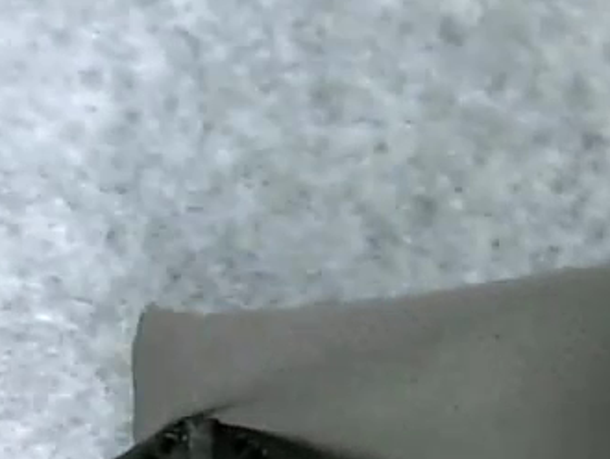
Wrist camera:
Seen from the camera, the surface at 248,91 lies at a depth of 11.1cm.
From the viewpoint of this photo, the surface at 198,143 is 11.1cm away.
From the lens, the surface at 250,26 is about 11.0cm away.
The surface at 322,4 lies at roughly 11.0cm from the camera.
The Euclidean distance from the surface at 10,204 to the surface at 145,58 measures 2.6cm.
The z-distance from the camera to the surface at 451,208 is 11.5cm.
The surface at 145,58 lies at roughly 10.9cm from the camera.
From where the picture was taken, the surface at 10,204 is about 10.9cm away.
